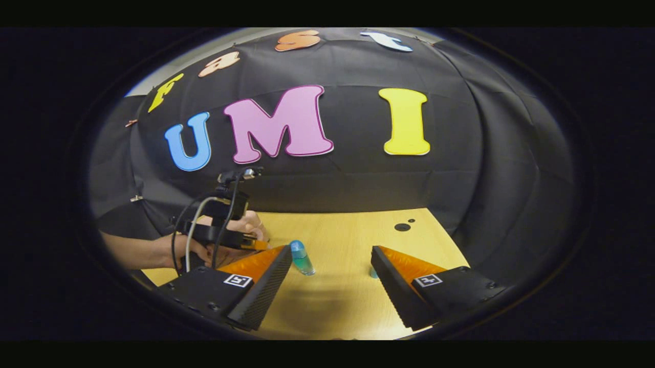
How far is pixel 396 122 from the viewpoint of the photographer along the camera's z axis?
37.4 centimetres

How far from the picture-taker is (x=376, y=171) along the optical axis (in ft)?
1.61

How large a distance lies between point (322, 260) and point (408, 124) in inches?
20.17

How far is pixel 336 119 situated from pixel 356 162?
0.17 meters

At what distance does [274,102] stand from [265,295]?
506 mm

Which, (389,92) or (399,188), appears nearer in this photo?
(389,92)

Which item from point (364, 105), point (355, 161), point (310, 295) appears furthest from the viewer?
point (355, 161)

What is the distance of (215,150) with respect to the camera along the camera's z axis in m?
0.47

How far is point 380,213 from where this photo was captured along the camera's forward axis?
22.58 inches

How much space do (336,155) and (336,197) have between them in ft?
0.60

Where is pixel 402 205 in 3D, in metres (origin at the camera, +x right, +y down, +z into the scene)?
(0.298, 0.040, 0.567)

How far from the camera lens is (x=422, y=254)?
0.33 meters

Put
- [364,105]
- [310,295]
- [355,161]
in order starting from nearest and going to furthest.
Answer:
[310,295], [364,105], [355,161]

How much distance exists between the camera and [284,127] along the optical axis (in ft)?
1.36

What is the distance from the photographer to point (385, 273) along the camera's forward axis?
0.326ft

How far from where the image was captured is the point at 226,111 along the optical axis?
0.37 metres

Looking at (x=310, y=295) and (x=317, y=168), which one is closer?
(x=310, y=295)

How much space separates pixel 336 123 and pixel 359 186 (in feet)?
0.83

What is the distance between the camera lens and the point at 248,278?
0.07 m

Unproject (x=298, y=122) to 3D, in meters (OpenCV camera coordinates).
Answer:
(-0.087, -0.248, 0.406)

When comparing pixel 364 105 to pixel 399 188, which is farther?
pixel 399 188

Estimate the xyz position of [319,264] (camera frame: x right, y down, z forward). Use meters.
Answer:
(-0.021, 0.201, 0.366)

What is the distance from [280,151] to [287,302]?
1.616 ft
